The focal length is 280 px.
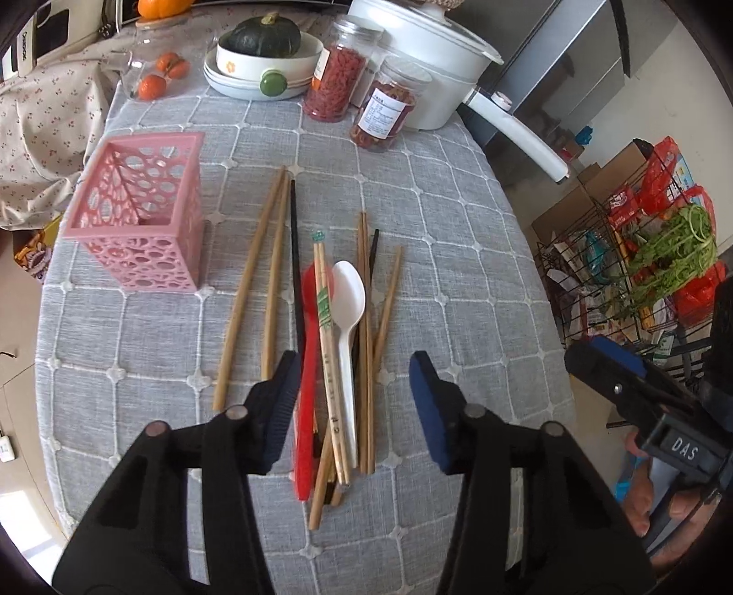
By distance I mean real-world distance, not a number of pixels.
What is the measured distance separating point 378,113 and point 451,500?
399mm

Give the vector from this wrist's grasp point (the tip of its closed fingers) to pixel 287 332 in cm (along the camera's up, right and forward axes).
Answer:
(0.1, -5.1, 7.8)

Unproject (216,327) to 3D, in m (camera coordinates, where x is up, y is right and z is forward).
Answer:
(-0.029, -0.103, 0.191)

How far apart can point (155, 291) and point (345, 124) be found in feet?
0.998

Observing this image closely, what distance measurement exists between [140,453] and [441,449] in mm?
88

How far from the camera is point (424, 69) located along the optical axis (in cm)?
26.0

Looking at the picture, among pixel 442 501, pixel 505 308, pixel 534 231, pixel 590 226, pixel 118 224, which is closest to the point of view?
pixel 118 224

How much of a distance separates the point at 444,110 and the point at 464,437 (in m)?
0.418

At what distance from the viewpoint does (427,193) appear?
32.4 cm

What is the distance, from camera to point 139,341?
165mm

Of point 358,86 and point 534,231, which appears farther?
point 534,231

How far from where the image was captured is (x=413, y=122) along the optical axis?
13.66 inches

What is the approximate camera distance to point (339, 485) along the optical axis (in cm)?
16.6

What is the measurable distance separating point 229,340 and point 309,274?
0.082m

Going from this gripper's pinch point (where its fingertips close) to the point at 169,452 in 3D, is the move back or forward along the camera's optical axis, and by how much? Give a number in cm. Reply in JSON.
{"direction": "back", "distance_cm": 7.2}

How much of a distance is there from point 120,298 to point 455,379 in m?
0.298

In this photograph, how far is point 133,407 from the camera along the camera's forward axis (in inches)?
5.64

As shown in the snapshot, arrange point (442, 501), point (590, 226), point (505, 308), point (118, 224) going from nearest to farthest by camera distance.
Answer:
point (118, 224)
point (442, 501)
point (505, 308)
point (590, 226)

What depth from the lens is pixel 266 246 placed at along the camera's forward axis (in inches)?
9.04

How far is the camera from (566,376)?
28.4 cm

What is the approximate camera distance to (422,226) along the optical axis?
0.985ft

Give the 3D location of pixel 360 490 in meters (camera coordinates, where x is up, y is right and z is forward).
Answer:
(-0.154, 0.005, 0.173)

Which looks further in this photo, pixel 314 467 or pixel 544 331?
pixel 544 331

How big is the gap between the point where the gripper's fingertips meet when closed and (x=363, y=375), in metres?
0.080

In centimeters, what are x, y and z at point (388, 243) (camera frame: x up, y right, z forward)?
(4.4, 3.3, 27.5)

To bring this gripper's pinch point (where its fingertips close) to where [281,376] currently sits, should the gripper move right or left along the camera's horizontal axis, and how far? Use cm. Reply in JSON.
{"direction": "left", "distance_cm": 2.7}

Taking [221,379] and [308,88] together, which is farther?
[308,88]
